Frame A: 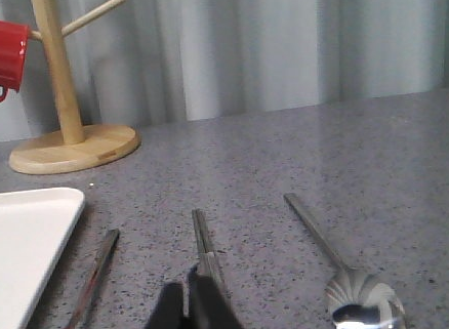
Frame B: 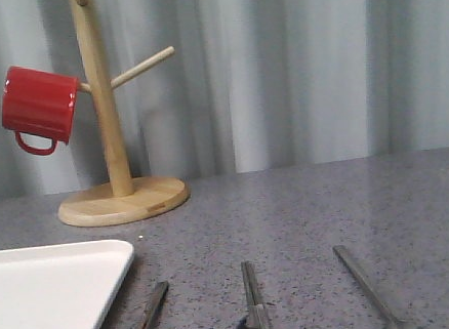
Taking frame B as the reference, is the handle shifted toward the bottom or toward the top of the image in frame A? toward the top
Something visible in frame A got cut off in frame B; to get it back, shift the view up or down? down
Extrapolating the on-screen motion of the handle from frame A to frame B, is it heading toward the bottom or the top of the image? the bottom
